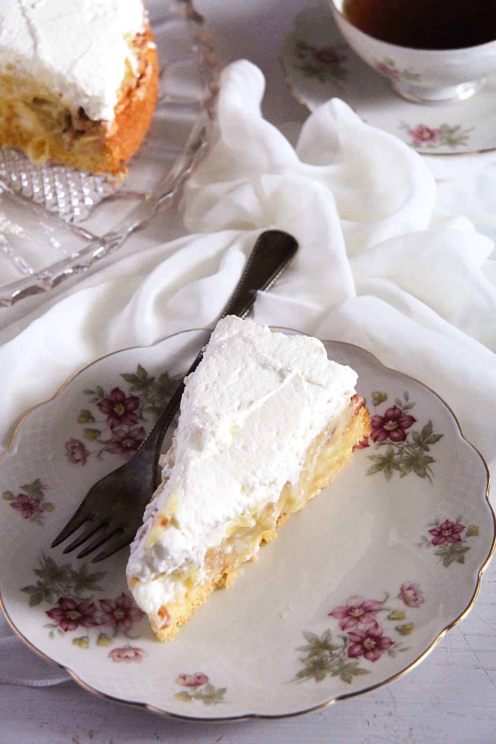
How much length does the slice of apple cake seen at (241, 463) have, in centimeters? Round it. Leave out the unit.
11
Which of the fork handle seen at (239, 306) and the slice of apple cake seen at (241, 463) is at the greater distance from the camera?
fork handle
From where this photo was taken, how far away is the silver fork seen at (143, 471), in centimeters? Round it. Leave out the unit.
45
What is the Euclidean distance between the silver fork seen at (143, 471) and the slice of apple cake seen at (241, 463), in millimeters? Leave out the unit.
47
